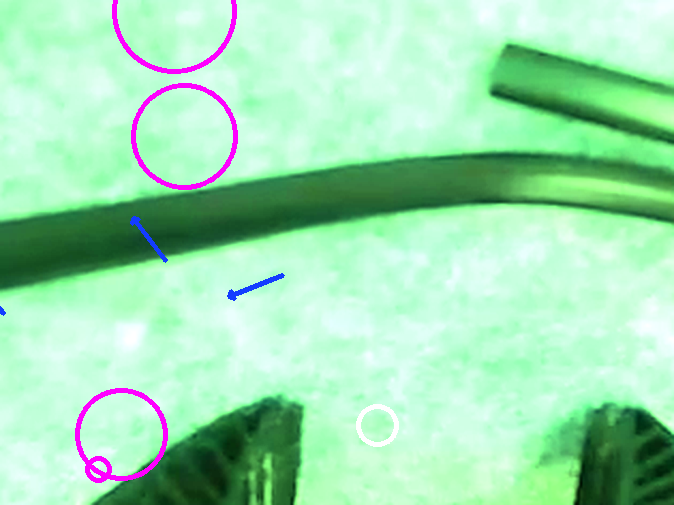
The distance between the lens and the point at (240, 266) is 15.7 centimetres.
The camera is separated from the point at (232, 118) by 14.7 centimetres.
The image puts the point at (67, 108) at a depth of 14.6 centimetres.
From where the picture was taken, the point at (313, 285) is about 15.8 centimetres away.
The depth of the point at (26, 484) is 18.1 centimetres.
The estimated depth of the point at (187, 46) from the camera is 14.2 centimetres.
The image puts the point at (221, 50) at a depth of 14.2 centimetres.
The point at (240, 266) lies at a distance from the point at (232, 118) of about 2.5 centimetres.
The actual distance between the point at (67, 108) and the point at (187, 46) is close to 2.1 centimetres.
